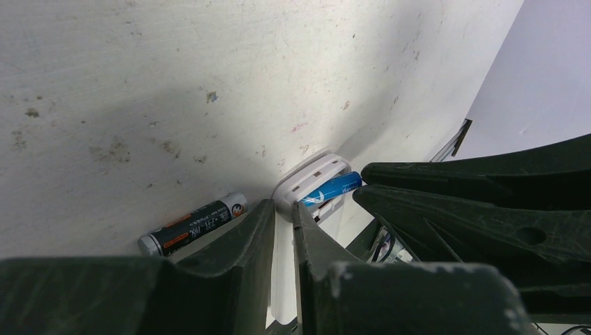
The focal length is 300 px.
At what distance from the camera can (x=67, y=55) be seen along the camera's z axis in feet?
0.203

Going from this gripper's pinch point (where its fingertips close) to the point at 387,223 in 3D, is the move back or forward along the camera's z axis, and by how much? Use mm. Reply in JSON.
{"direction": "forward", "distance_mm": 19}

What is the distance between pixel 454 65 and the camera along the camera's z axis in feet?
1.046

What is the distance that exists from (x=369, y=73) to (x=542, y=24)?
535 millimetres

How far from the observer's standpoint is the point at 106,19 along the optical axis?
0.210 ft

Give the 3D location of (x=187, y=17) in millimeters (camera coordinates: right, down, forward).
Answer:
(-28, -39, 77)

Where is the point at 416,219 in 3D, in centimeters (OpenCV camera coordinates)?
(6.3, 2.5, 15.4)

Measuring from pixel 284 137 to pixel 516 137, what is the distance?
0.648m

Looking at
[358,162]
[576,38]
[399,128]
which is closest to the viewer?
[358,162]

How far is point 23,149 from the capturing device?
6.4 cm

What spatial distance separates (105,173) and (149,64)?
0.103 feet

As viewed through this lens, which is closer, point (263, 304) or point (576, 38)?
point (263, 304)

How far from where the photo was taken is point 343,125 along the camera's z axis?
0.179 meters

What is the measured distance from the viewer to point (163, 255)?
101mm

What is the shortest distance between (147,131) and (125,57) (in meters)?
0.021

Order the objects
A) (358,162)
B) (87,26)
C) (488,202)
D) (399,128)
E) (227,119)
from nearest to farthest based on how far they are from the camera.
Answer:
(87,26) → (227,119) → (488,202) → (358,162) → (399,128)

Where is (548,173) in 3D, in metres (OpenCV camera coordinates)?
(0.114, 0.001, 0.134)

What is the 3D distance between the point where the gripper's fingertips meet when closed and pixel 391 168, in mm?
65

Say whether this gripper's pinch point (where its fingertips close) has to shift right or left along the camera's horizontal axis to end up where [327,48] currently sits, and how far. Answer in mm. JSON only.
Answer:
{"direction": "right", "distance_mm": 20}

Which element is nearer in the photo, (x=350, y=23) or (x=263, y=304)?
(x=263, y=304)

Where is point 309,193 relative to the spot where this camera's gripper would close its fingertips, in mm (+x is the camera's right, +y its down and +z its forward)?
(13, -5, 8)

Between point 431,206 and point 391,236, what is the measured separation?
0.340 m

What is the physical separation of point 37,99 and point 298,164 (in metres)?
0.114

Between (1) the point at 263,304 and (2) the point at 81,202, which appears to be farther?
(1) the point at 263,304

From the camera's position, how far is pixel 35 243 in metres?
0.075

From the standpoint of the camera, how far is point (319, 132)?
16.1cm

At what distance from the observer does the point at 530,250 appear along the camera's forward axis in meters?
0.132
